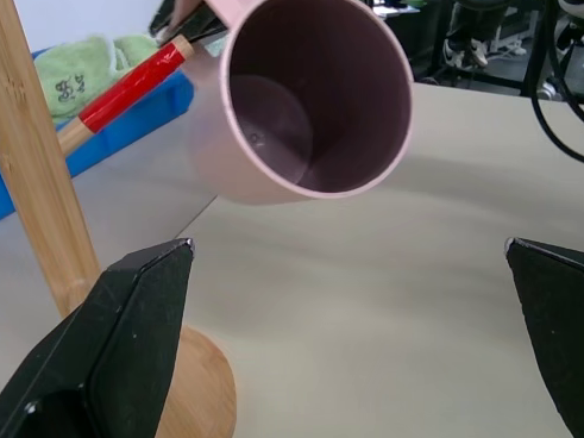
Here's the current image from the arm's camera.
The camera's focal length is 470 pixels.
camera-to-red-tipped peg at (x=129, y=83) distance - 22.5cm
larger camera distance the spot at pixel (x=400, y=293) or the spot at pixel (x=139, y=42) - the spot at pixel (x=139, y=42)
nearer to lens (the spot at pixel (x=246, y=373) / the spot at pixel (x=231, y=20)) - the spot at pixel (x=231, y=20)
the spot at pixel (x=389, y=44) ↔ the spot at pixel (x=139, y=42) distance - 49.8cm
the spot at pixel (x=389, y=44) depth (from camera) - 18.9cm
